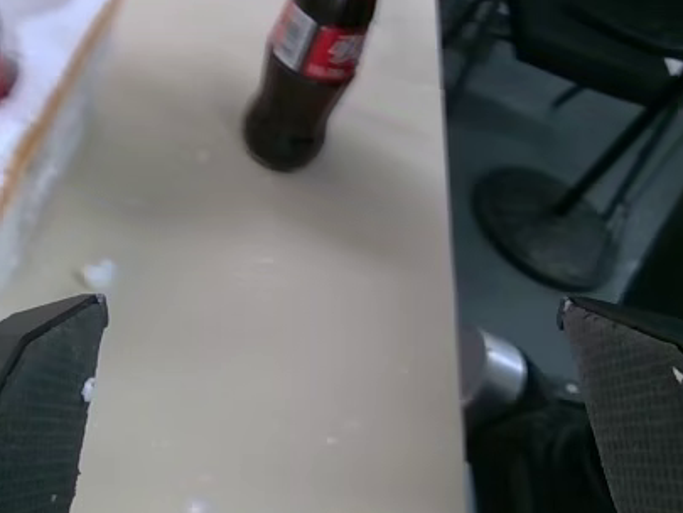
Question: Is pixel (410, 242) farther from the camera than pixel (444, 488)? Write 1 for yes and 0 for no.
Answer: 1

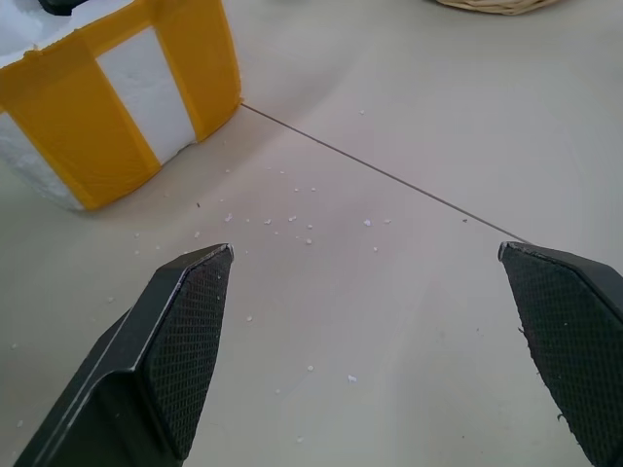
Question: Is pixel (114, 337) farther from the camera than pixel (330, 72)? Write 1 for yes and 0 for no.
Answer: 0

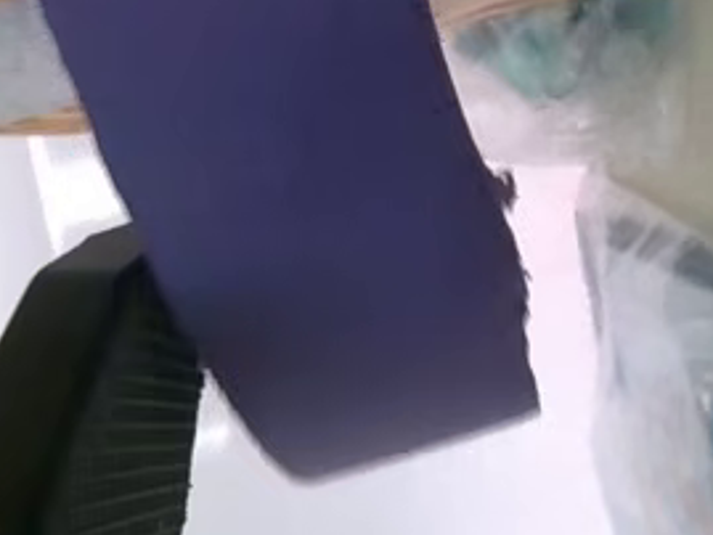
Question: Is pixel (701, 316) farther from the camera than pixel (478, 255)? Write 1 for yes and 0 for no.
Answer: 1

